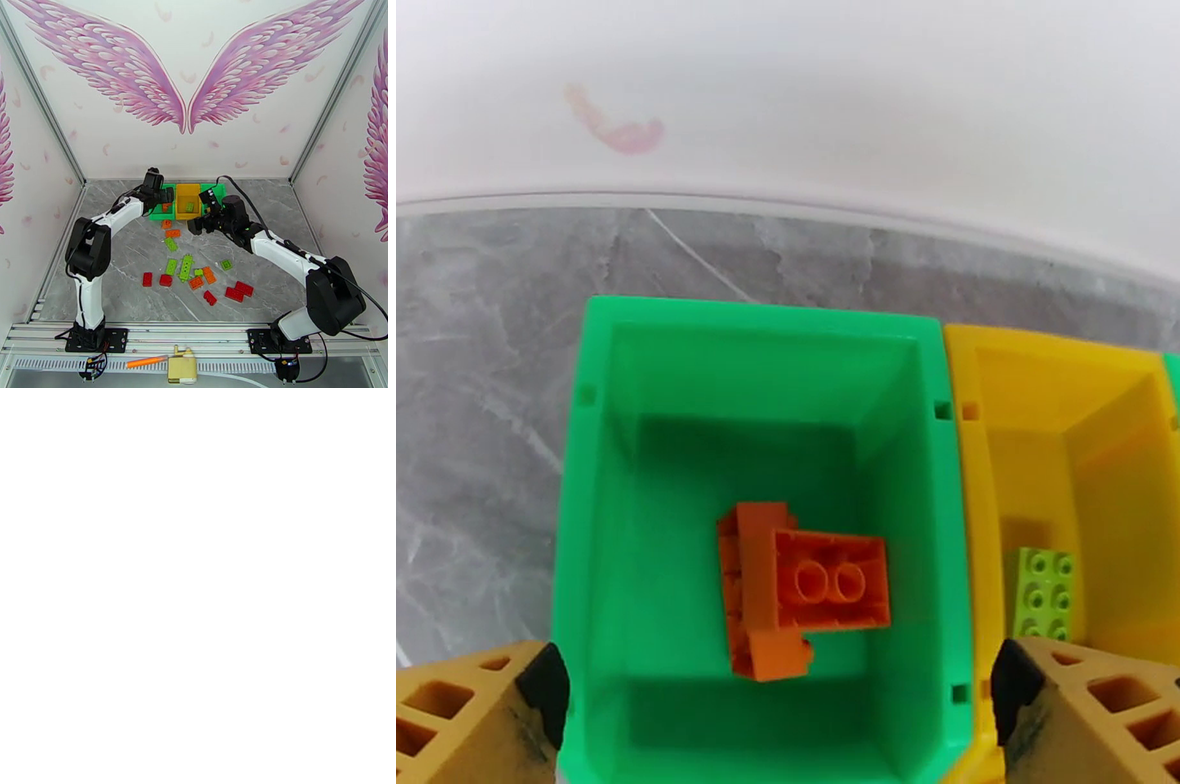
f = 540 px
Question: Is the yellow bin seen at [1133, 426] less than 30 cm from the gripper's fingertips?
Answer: yep

